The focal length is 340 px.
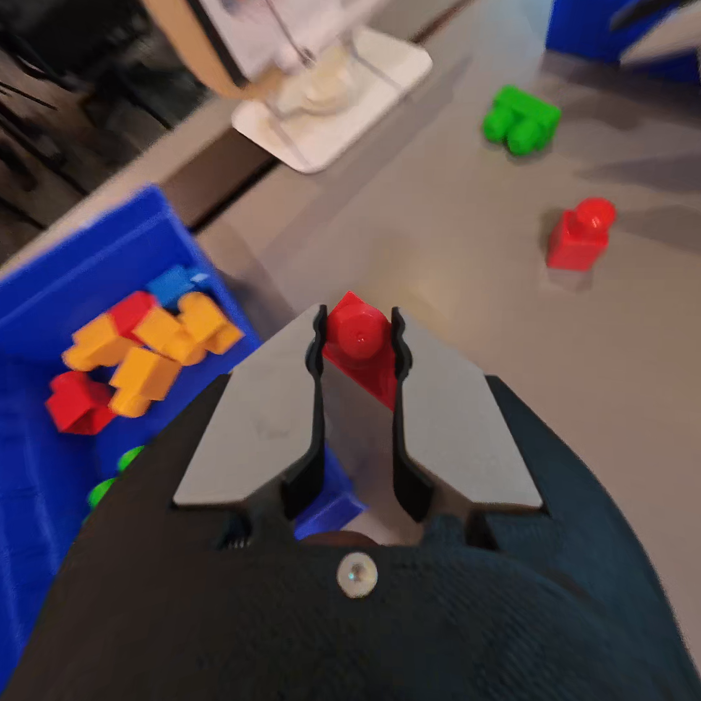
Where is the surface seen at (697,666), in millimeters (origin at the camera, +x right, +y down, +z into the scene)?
(201, 183, 195)

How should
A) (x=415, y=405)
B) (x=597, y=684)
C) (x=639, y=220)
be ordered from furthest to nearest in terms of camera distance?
(x=639, y=220) > (x=415, y=405) > (x=597, y=684)

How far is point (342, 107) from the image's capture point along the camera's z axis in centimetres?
39.8

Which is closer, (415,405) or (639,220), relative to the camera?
(415,405)

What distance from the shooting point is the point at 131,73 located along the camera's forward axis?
1.78 metres

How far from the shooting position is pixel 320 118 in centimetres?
40.3

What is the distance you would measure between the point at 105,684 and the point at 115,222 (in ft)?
1.07

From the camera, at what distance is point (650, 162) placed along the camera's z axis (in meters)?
0.30

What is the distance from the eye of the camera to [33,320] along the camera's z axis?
304 millimetres

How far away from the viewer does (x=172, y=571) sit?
0.182ft

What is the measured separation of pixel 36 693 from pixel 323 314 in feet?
0.33

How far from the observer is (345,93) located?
1.310 ft

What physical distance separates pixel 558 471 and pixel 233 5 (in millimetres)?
326

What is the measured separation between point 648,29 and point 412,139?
0.758ft

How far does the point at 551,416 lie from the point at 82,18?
6.724ft

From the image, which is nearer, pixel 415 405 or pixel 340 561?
pixel 340 561

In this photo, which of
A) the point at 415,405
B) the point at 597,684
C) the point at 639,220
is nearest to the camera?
the point at 597,684

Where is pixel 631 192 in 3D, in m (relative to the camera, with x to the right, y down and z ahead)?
(0.257, -0.144, 0.295)

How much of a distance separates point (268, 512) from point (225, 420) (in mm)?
25

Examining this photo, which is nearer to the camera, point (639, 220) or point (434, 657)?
point (434, 657)

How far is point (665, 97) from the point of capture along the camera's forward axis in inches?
12.56

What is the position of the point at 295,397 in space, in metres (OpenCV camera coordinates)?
(-0.014, 0.012, 0.088)

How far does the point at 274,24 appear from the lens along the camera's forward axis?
0.801 ft
